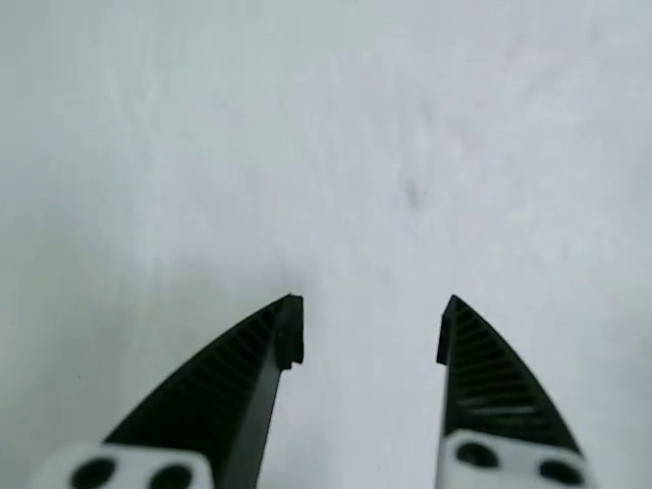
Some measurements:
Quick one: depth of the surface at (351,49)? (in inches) 8.6
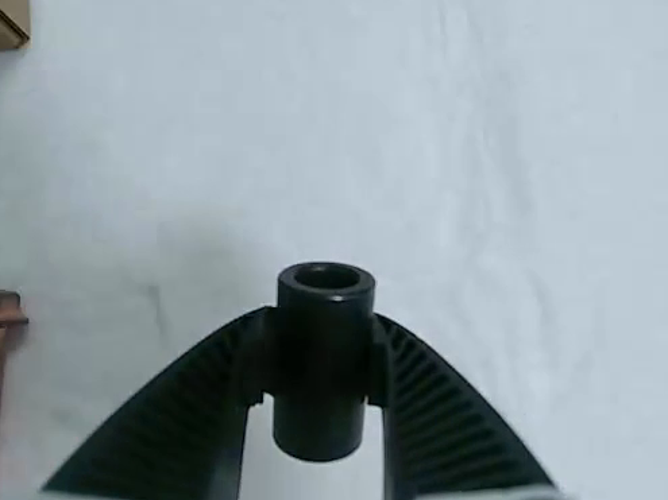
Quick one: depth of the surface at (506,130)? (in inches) 7.3
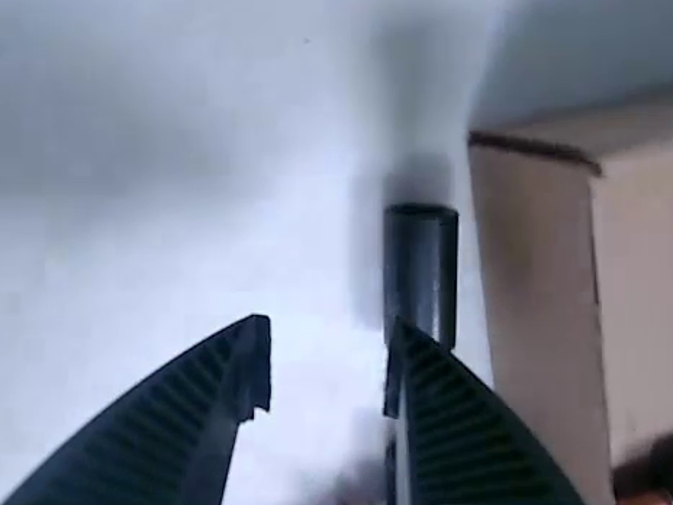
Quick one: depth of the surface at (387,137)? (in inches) 6.4
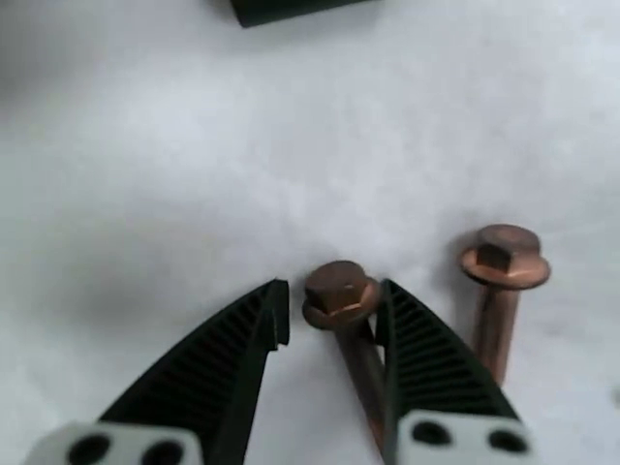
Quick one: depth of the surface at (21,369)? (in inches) 5.8
